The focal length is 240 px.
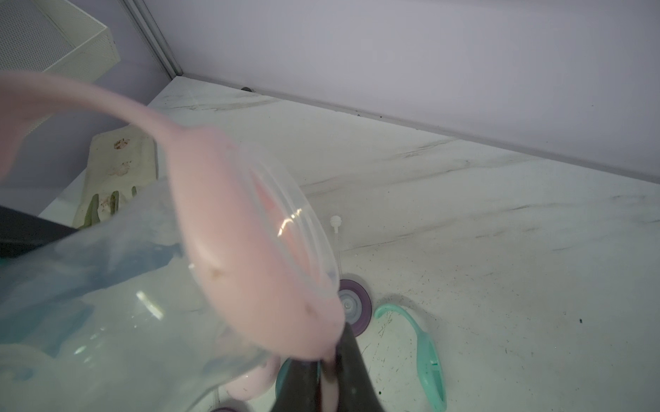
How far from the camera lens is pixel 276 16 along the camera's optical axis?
434mm

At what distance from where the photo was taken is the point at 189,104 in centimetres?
54.3

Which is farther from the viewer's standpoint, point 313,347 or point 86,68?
point 86,68

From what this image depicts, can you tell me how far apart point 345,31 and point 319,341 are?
1.554ft

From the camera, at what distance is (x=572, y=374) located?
294mm

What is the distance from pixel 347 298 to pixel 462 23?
40.3 cm

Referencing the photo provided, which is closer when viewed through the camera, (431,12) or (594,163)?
(431,12)

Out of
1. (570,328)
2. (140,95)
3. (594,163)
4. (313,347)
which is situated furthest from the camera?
(140,95)

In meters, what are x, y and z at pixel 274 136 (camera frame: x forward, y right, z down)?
(0.486, -0.116, -0.135)

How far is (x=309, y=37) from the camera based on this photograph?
1.457 ft

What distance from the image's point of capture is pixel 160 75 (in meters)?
0.602

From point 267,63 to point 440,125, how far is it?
39.6 cm

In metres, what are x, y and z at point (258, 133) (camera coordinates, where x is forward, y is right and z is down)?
(0.492, -0.151, -0.143)

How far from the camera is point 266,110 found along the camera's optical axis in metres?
0.523

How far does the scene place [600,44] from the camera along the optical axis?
0.322 meters

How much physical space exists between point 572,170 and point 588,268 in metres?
0.166

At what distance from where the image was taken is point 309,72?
1.651 ft
